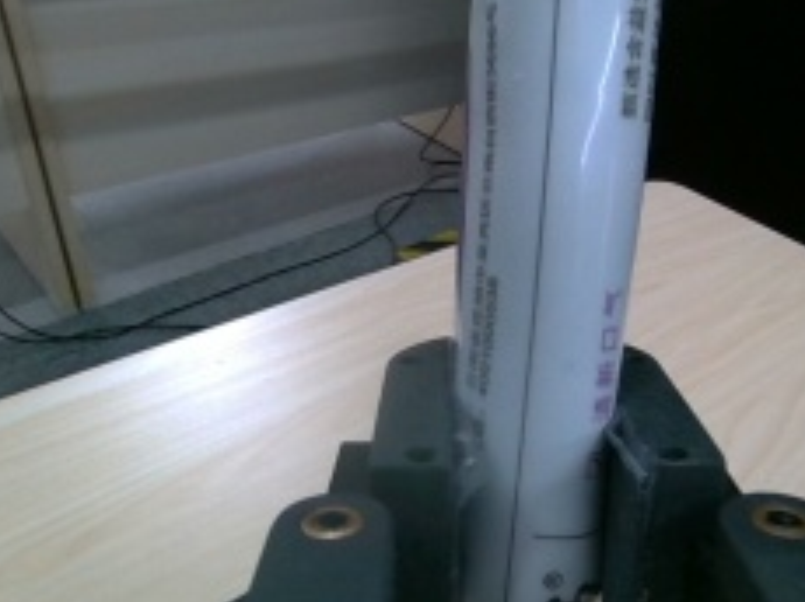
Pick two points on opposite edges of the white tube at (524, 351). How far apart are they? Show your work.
Actual size ≈ 1.8 cm
Edge pixels: (458, 346), (619, 359)
Apparent size = √((619 − 458)² + (359 − 346)²) = 162 px
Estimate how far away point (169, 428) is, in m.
0.379
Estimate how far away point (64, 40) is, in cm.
124.2
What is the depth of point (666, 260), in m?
0.557
